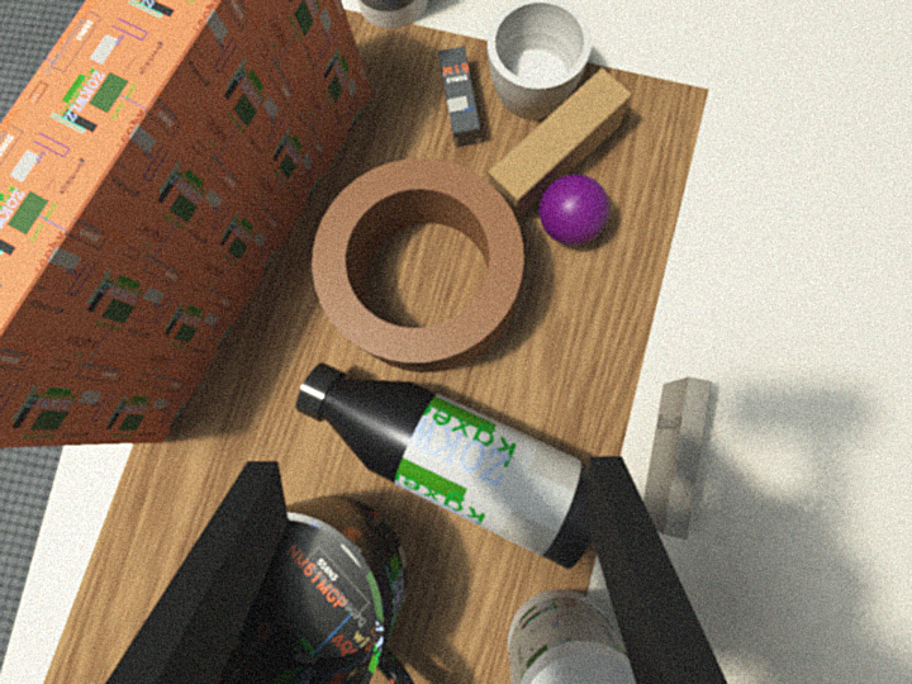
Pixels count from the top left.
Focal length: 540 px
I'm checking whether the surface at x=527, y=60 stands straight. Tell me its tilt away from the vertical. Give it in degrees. 90 degrees.
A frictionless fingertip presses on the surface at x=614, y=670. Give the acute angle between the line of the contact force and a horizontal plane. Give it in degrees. 32 degrees.
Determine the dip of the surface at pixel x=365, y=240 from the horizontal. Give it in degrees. 90 degrees.
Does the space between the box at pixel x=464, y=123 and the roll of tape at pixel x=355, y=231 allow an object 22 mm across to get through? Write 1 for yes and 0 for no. 1
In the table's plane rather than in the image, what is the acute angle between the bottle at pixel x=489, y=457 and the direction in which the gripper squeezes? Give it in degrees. 26 degrees.
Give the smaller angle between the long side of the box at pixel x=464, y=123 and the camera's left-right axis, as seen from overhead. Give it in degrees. 80 degrees.
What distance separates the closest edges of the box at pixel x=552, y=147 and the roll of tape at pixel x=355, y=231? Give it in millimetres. 9 mm.
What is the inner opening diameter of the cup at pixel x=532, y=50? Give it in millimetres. 50 mm.
